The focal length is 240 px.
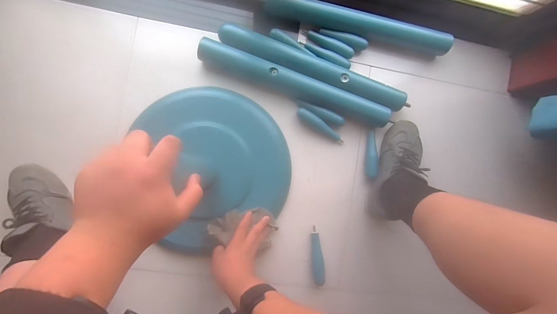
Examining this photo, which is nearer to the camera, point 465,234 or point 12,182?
point 465,234

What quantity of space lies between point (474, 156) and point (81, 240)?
3.131ft

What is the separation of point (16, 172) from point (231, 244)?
48.3 centimetres

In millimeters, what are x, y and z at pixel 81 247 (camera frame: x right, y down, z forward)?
(-170, 78, 210)

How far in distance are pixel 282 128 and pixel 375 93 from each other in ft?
0.800

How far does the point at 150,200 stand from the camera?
237mm

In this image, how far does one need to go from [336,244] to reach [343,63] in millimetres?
461

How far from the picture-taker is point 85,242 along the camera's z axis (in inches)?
8.34

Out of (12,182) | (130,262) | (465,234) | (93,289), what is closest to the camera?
(93,289)

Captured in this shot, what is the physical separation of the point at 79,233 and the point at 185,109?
0.386 meters

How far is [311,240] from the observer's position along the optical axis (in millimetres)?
614

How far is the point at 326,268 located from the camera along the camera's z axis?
2.010ft

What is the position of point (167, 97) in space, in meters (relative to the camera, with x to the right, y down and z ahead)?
(-0.264, -0.143, 0.579)

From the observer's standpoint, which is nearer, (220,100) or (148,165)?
(148,165)

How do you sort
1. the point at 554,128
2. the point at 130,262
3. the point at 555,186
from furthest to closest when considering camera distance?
the point at 555,186
the point at 554,128
the point at 130,262

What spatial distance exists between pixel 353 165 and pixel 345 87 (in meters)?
0.200

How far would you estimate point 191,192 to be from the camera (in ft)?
0.898

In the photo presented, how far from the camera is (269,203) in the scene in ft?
1.927

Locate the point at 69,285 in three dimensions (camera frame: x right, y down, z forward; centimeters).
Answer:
(-16.7, 10.3, 19.4)

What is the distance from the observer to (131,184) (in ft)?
0.764

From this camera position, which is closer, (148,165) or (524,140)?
(148,165)

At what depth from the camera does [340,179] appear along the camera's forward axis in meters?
0.633

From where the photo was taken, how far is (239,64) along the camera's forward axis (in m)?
0.568
